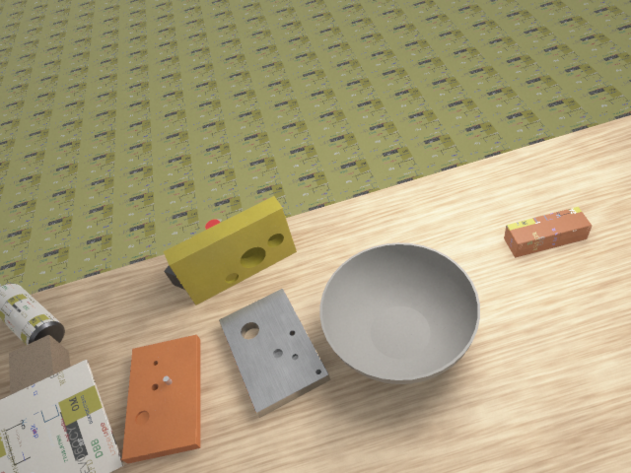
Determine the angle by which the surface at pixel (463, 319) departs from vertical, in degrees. 33 deg
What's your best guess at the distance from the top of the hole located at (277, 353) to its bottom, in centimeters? 0.7 cm
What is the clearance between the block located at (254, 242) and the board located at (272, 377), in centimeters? 5.6 cm
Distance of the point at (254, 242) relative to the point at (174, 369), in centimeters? 20.7 cm
